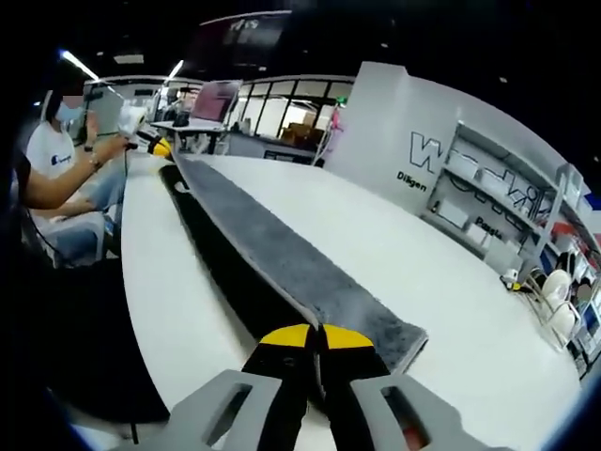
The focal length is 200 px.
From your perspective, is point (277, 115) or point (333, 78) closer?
point (333, 78)

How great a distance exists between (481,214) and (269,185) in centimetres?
267.4

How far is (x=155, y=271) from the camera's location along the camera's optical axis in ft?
0.58

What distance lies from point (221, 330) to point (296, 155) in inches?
114.31

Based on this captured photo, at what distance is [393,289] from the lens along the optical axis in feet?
1.02

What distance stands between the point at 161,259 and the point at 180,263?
1.09 inches

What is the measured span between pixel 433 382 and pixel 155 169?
0.78m

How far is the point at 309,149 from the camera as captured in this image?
295.6 centimetres

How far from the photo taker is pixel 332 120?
2.60m

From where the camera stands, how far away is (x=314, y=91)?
3.59 metres

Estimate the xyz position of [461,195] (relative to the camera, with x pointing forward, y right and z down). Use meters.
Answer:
(2.023, 1.962, -0.494)

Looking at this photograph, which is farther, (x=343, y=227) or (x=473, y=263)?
(x=473, y=263)

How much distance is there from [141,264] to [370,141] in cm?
299.4

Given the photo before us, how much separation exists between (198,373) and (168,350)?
33mm

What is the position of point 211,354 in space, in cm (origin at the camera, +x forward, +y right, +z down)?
(13.1, -8.5, 10.3)

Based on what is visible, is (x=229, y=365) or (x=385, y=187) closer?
(x=229, y=365)

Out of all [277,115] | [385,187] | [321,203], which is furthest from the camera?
[277,115]

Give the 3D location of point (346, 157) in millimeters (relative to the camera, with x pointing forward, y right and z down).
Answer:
(2834, 526, -1158)

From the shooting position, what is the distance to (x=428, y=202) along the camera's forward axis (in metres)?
2.30

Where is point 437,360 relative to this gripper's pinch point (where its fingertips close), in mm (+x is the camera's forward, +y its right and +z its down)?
(58, 157, 114)

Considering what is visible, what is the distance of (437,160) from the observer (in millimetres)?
2153

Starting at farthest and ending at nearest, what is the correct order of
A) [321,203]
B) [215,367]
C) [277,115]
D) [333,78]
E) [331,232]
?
[277,115], [333,78], [321,203], [331,232], [215,367]

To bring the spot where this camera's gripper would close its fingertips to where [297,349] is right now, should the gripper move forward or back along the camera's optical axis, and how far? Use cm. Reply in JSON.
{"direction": "back", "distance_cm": 4.5}

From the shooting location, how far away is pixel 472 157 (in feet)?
5.98

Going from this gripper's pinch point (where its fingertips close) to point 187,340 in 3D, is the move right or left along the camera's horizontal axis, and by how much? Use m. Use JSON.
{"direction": "left", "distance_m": 0.121}

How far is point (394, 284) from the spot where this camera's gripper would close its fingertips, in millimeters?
245

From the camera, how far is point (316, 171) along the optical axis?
3.904ft
